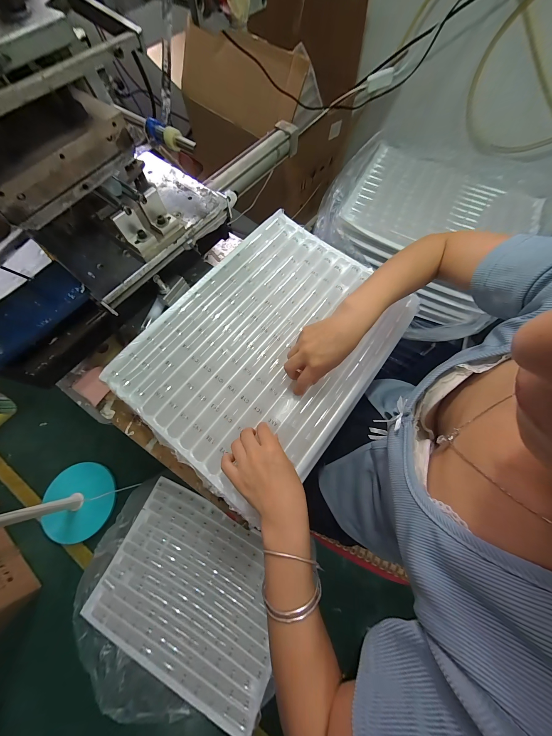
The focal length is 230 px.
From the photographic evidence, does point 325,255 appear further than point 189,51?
No

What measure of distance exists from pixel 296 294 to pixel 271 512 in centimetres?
34.5

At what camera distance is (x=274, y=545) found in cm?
23.2

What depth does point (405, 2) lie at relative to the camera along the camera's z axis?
59.2cm

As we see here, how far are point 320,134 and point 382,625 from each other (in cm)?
109.6

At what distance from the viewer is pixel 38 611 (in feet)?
2.792

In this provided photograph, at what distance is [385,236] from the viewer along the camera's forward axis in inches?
22.67

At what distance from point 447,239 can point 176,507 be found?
0.809m

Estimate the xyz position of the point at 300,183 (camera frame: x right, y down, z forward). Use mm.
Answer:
(86, -642, 811)

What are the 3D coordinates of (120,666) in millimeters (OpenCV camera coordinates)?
(-360, 690, 540)

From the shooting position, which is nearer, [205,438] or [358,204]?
[205,438]

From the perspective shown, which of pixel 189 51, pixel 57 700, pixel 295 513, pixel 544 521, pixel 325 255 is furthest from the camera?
pixel 57 700

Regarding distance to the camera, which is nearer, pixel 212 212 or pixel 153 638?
pixel 212 212

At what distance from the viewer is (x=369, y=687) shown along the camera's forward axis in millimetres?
177

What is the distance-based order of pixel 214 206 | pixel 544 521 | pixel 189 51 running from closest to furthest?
pixel 544 521
pixel 214 206
pixel 189 51

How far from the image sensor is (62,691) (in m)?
0.791

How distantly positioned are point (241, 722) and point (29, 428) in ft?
4.043

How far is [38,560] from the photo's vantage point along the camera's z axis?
89.8 centimetres

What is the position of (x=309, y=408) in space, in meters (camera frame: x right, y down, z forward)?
(0.051, 0.063, 0.363)

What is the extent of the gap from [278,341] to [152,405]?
0.222m

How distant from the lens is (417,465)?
218 mm

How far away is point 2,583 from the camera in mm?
769

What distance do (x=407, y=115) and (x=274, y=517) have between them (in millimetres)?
1145
